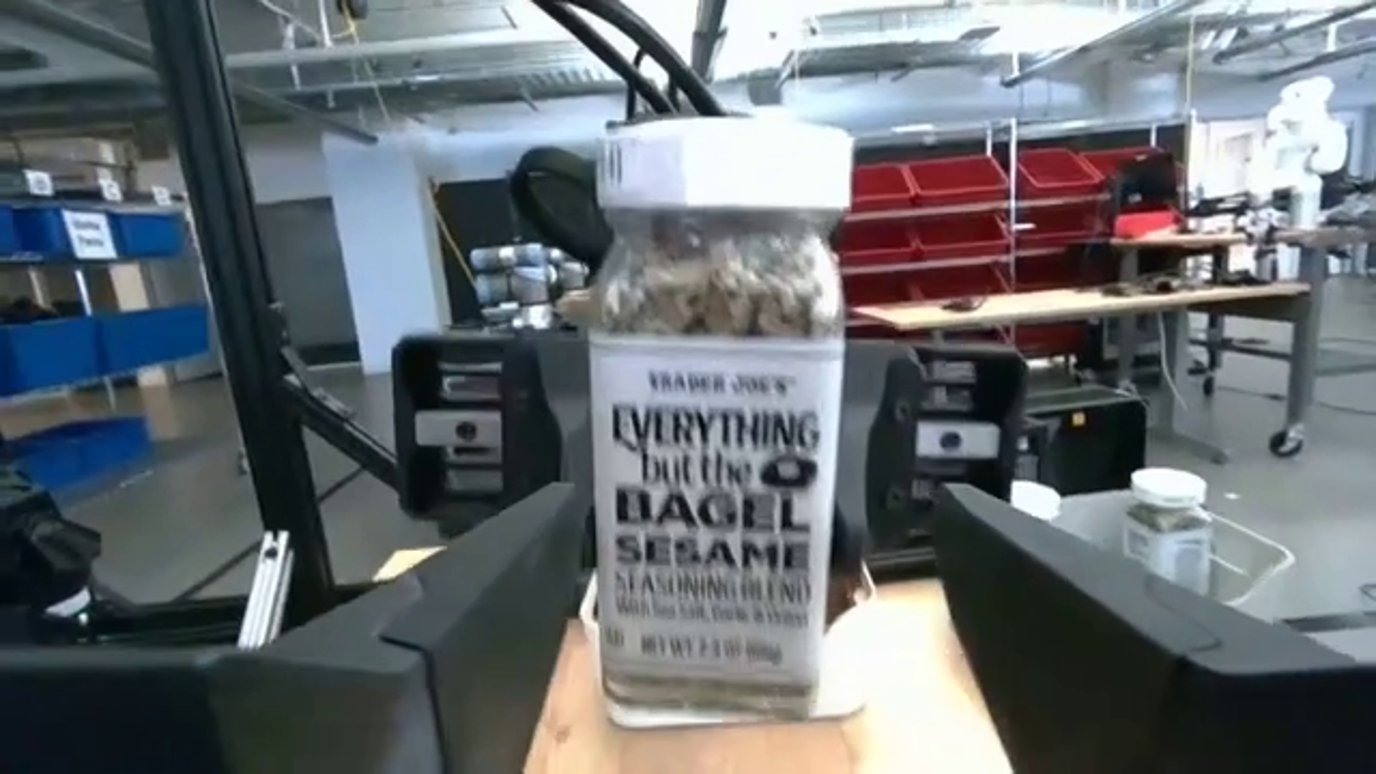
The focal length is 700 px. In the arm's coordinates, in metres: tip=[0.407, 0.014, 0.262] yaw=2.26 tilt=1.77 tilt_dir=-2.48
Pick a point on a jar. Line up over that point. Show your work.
Jar: at (723, 190)
Where the gripper would land: (756, 508)
Gap right in the picture ≈ 0.001 m
Gap up in the picture ≈ 0.002 m
Picture right, in the arm's axes = (cos(yaw), sin(yaw)) = (cos(2.26), sin(2.26)) = (-0.636, 0.772)
Picture up, in the arm's axes = (-sin(yaw), cos(yaw)) = (-0.772, -0.636)
Move = gap right × picture right + gap up × picture up = 0.001 × (-0.636, 0.772) + 0.002 × (-0.772, -0.636) = (-0.002, -0.001) m
New position = tip + move = (0.407, 0.014) + (-0.002, -0.001) = (0.405, 0.013) m
Length of the move = √((-0.002)² + (-0.001)²) = 0.002 m
Lined up before moving (within 0.02 m)? 0.002 < 0.02, so yes
